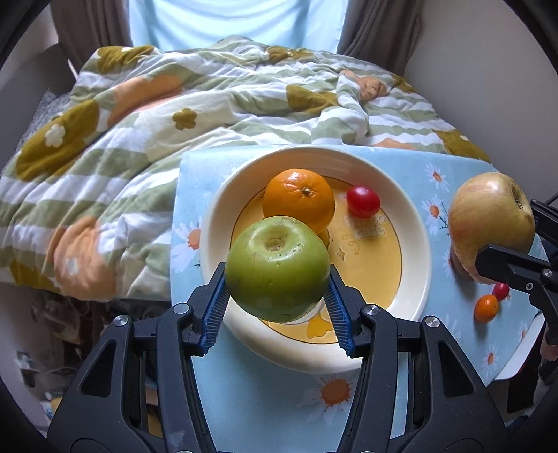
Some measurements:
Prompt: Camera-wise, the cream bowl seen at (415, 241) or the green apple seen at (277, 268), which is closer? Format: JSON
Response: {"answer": "green apple"}

